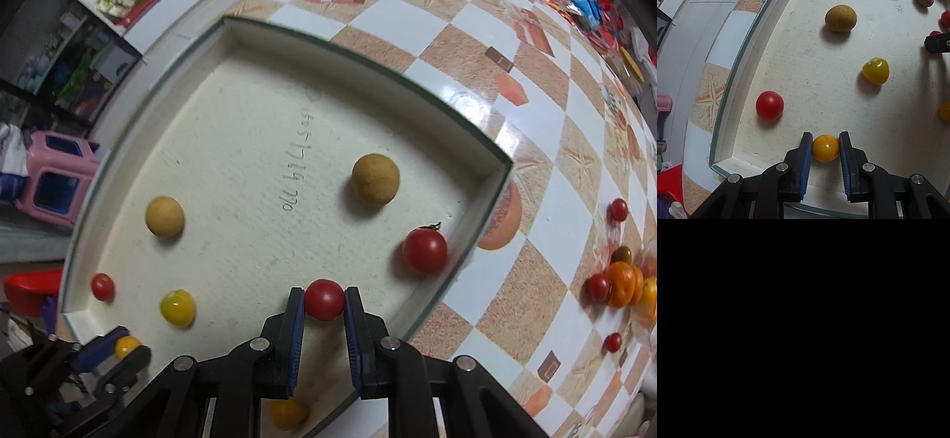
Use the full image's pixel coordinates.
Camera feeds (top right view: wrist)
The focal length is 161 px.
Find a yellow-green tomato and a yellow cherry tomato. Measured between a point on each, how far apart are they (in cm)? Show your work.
Yellow-green tomato: pixel (876, 71), depth ≈ 12.0 cm
Yellow cherry tomato: pixel (825, 148), depth ≈ 10.5 cm
Gap in the image plane ≈ 6.8 cm
Depth gap = 12.0 - 10.5 = 1.5 cm
Distance = √(gap in the image plane² + depth gap²) = √(6.8² + 1.5²) = 7.0 cm
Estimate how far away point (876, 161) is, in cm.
12.8
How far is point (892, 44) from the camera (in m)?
0.14
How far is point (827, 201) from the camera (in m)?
0.11
